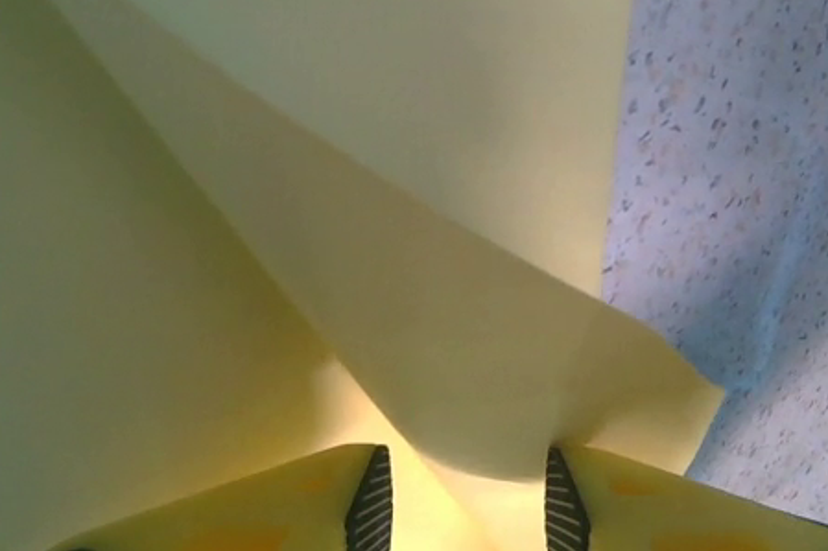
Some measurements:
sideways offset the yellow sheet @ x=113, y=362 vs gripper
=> From here, 0.039 m left.
